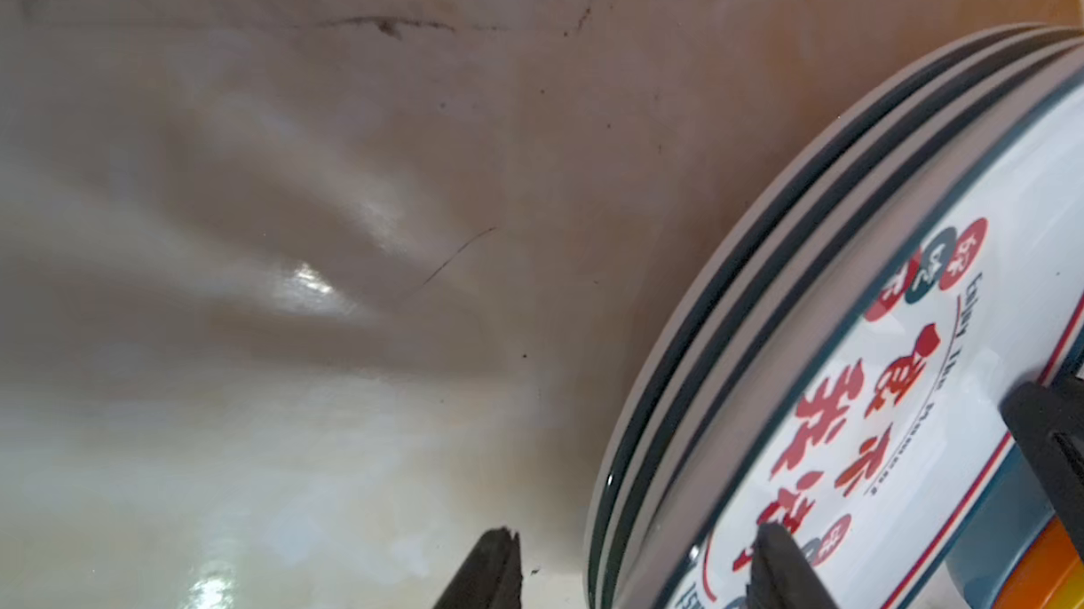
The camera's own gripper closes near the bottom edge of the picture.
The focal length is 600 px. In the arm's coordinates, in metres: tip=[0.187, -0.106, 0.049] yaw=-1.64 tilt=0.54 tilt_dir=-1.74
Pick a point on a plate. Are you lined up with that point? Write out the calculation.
Plate: at (1020, 222)
Spot straight below the gripper: (515, 389)
Error right in the image ~ 0.104 m
Error up in the image ~ 0.027 m
Image right, in the arm's axes = (cos(yaw), sin(yaw)) = (cos(-1.64), sin(-1.64)) = (-0.069, -0.998)
Image up, in the arm's axes = (-sin(yaw), cos(yaw)) = (0.998, -0.069)
Move = error right * image right + error up * image up = 0.104 * (-0.069, -0.998) + 0.027 * (0.998, -0.069) = (0.020, -0.106) m
New position = tip + move = (0.187, -0.106) + (0.020, -0.106) = (0.207, -0.212) m
Distance to move = sqrt(0.020**2 + (-0.106)**2) = 0.108 m
Lined up (within 0.02 m)? 0.108 >= 0.02, so no
